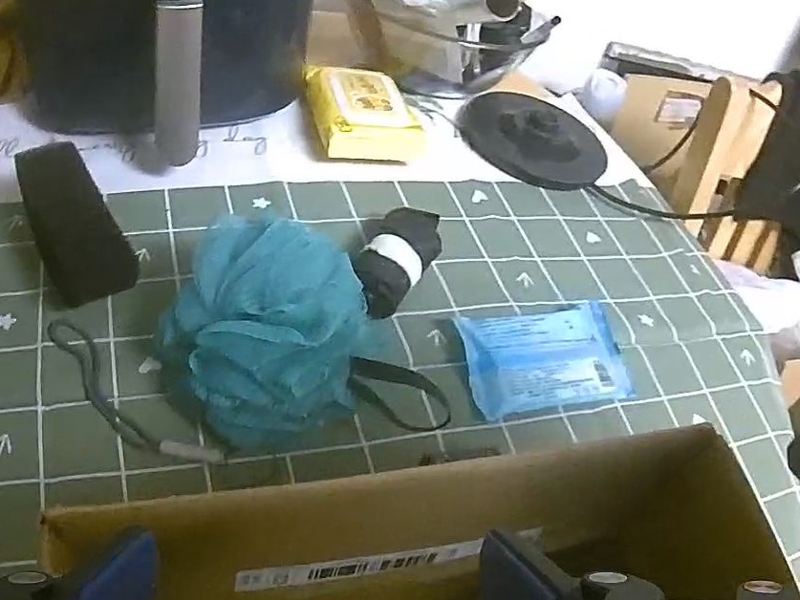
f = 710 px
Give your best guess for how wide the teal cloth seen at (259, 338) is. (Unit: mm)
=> 109 mm
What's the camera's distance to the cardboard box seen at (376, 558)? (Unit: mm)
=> 267 mm
